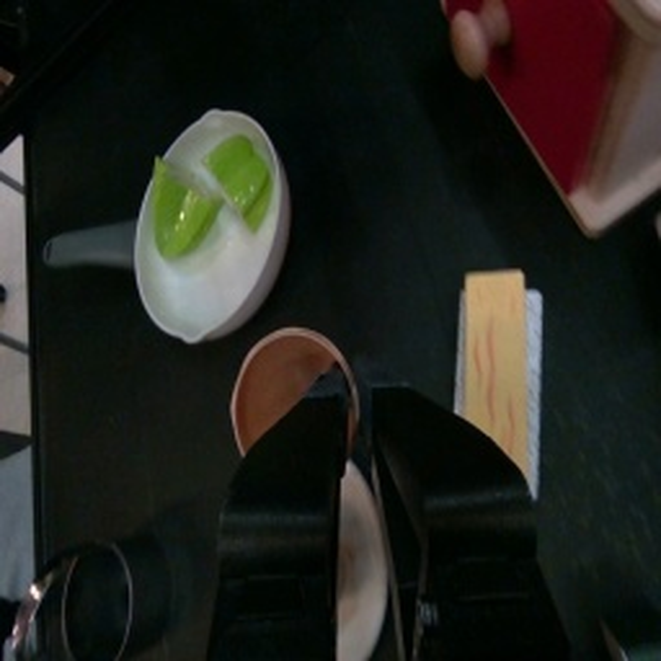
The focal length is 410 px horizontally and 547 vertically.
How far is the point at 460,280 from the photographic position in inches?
6.04

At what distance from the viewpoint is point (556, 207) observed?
14.6cm

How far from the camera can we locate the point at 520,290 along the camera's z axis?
0.422ft

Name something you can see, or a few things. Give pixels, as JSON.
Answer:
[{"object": "small white plate", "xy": [360, 582]}, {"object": "yellow stick", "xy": [499, 349]}, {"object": "egg shell", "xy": [285, 388]}]
